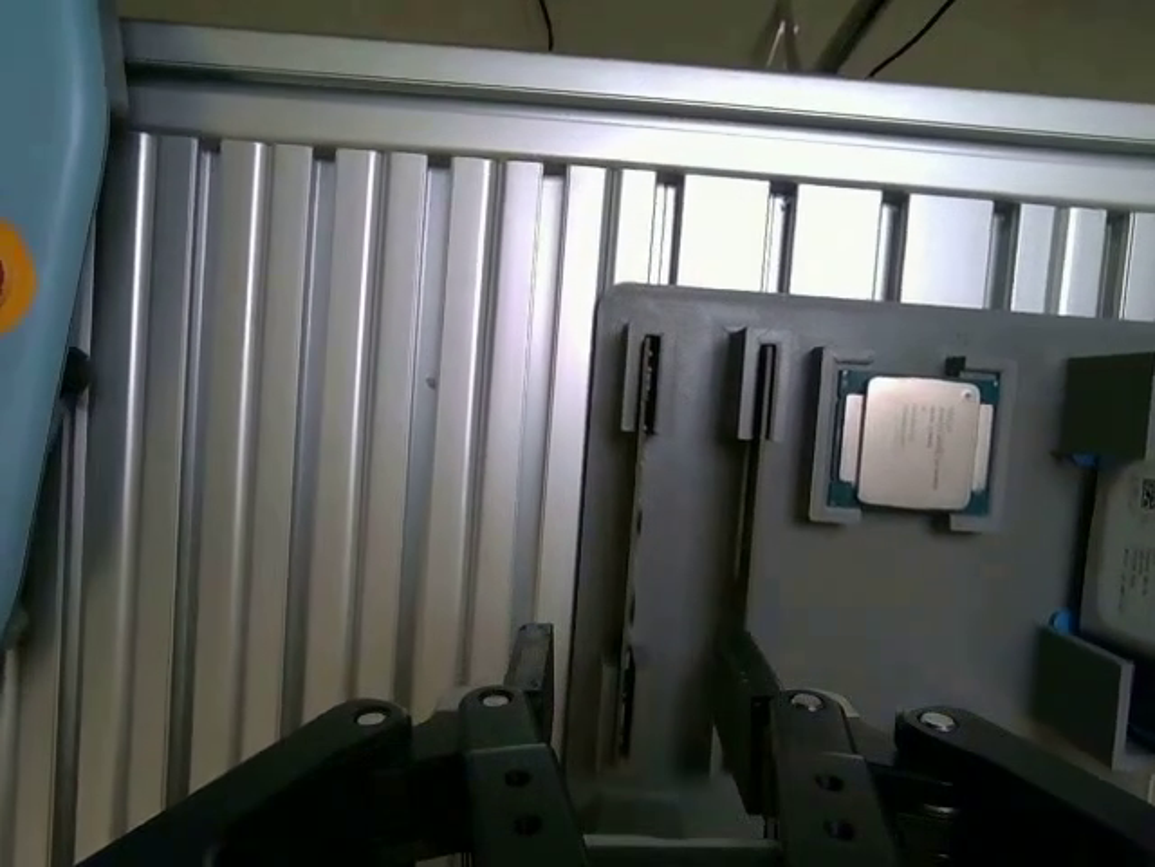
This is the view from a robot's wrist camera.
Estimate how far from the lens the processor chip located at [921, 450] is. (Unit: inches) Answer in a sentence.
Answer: The processor chip located at [921, 450] lies at roughly 9.0 inches from the camera.
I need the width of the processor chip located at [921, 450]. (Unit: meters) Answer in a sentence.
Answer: The estimated width of the processor chip located at [921, 450] is 0.038 meters.
